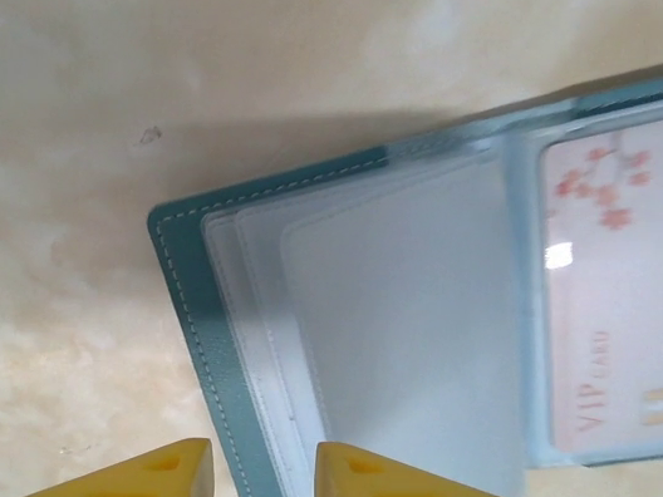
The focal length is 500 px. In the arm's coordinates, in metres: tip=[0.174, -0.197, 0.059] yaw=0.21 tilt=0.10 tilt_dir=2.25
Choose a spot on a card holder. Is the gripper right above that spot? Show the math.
Card holder: at (191, 343)
Where the gripper would land: (271, 348)
Gap right in the image ≈ -0.023 m
Gap up in the image ≈ 0.000 m
Image right, in the arm's axes = (cos(yaw), sin(yaw)) = (cos(0.21), sin(0.21)) = (0.978, 0.208)
Image up, in the arm's axes = (-sin(yaw), cos(yaw)) = (-0.208, 0.978)
Move = gap right × image right + gap up × image up = -0.023 × (0.978, 0.208) + 0.000 × (-0.208, 0.978) = (-0.022, -0.005) m
Target = tip + move = (0.174, -0.197) + (-0.022, -0.005) = (0.152, -0.202) m
Distance to move = √((-0.022)² + (-0.005)²) = 0.023 m
Lined up (within 0.02 m)? 0.023 ≥ 0.02, so no
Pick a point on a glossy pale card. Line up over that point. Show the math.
Glossy pale card: at (608, 330)
Where the gripper would land: (271, 348)
Gap right in the image ≈ 0.083 m
Gap up in the image ≈ 0.012 m
Image right, in the arm's axes = (cos(yaw), sin(yaw)) = (cos(0.21), sin(0.21)) = (0.978, 0.208)
Image up, in the arm's axes = (-sin(yaw), cos(yaw)) = (-0.208, 0.978)
Move = gap right × image right + gap up × image up = 0.083 × (0.978, 0.208) + 0.012 × (-0.208, 0.978) = (0.079, 0.029) m
Target = tip + move = (0.174, -0.197) + (0.079, 0.029) = (0.253, -0.168) m
Distance to move = √(0.079² + 0.029²) = 0.084 m
Lined up before moving (within 0.02 m)? 0.084 ≥ 0.02, so no
